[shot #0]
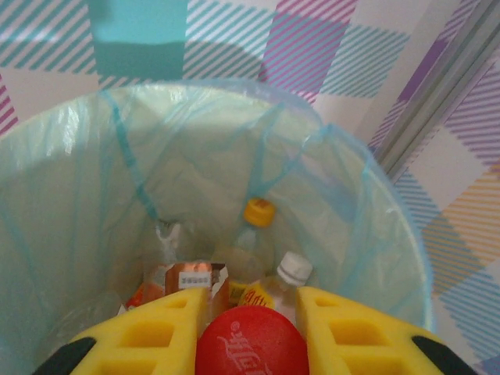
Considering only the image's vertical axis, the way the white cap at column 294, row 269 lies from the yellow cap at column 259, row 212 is down.
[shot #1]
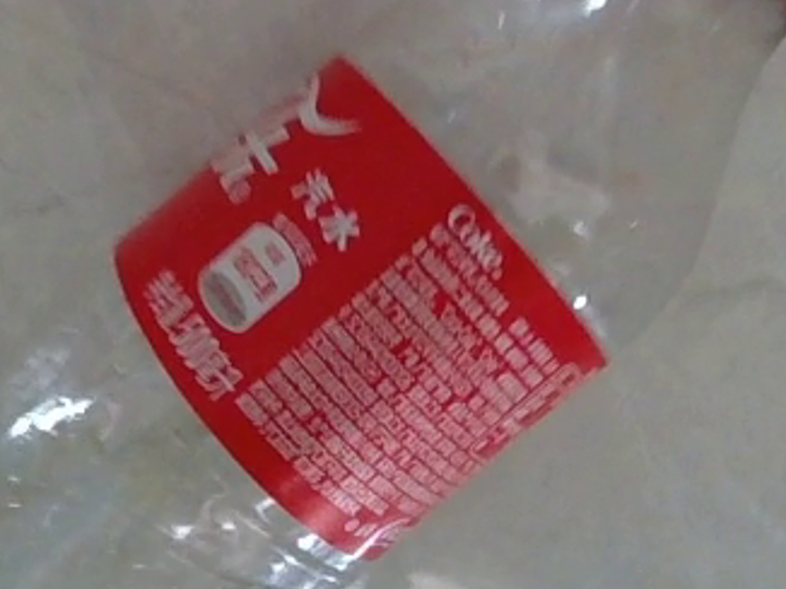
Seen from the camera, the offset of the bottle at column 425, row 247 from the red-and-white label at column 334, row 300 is 12 mm right, 7 mm up and 0 mm back.
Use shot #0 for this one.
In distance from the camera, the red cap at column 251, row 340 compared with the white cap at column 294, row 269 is closer.
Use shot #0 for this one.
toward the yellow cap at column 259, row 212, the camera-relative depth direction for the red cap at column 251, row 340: farther
